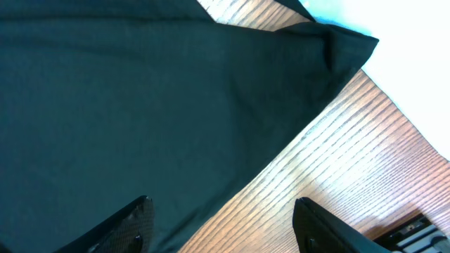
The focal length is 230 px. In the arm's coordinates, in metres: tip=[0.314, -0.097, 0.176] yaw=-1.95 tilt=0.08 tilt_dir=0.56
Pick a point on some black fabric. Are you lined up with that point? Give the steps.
Black fabric: pixel (158, 98)
Spot straight below the gripper: (233, 96)
Offset right in the image ≈ -0.090 m
Offset up in the image ≈ -0.005 m
Image right, in the arm's axes = (cos(yaw), sin(yaw)) = (cos(-1.95), sin(-1.95)) = (-0.370, -0.929)
Image up, in the arm's axes = (-sin(yaw), cos(yaw)) = (0.929, -0.370)
Move = offset right × image right + offset up × image up = -0.090 × (-0.370, -0.929) + (-0.005) × (0.929, -0.370) = (0.029, 0.085) m
New position = tip + move = (0.314, -0.097) + (0.029, 0.085) = (0.343, -0.012) m
Distance to move = √(0.029² + 0.085²) = 0.090 m
Lined up (within 0.02 m)? 0.090 ≥ 0.02, so no
